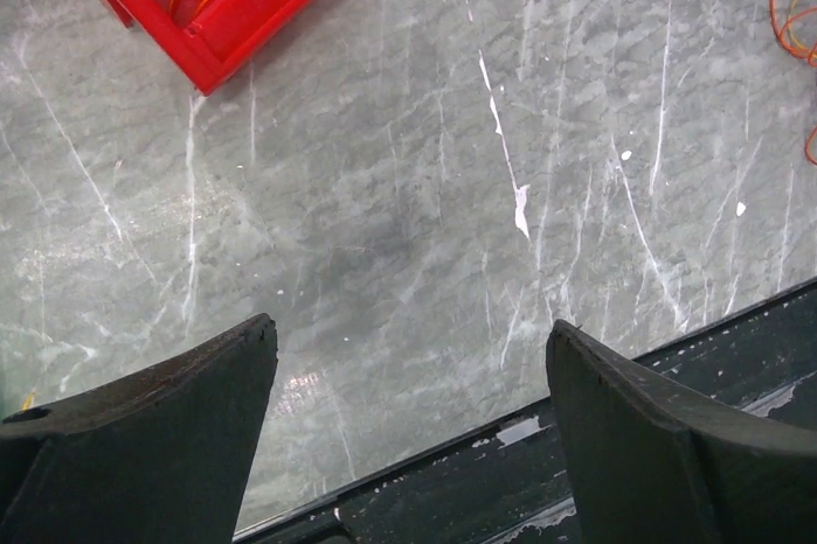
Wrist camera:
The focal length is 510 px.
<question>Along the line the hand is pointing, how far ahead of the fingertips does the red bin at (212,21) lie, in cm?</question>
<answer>13.3 centimetres</answer>
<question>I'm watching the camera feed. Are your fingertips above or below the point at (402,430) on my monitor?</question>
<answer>above</answer>
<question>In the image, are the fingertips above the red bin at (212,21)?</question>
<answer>no</answer>
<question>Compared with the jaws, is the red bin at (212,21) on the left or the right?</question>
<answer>left</answer>
